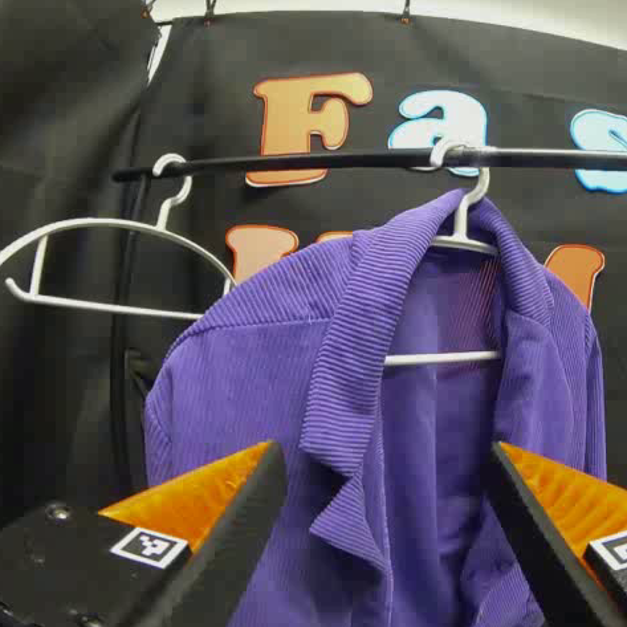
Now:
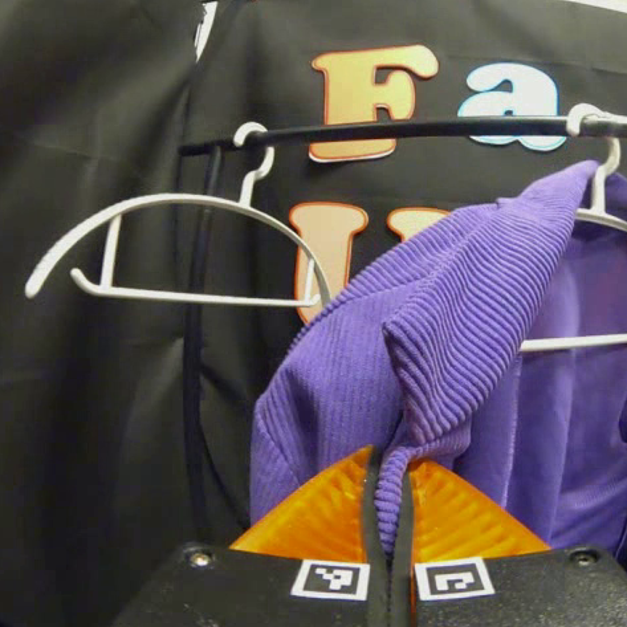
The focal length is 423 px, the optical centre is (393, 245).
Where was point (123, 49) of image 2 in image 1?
[78, 74]
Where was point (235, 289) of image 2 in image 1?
[174, 306]
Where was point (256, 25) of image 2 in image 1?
[205, 50]
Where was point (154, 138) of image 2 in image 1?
[103, 161]
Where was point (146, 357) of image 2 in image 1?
[93, 367]
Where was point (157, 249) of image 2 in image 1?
[104, 266]
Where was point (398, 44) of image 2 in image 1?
[336, 71]
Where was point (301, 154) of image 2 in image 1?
[238, 179]
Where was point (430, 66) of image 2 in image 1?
[364, 93]
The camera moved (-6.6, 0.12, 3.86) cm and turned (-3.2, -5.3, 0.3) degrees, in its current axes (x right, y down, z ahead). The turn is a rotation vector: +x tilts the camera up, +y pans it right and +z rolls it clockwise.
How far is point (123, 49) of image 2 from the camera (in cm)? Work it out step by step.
Same point in image 1: (78, 74)
Lens distortion: too large to triangulate
Estimated depth ≈ 61.7 cm
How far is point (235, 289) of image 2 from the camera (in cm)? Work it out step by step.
Same point in image 1: (174, 306)
Lens distortion: too large to triangulate
Estimated depth ≈ 83.6 cm
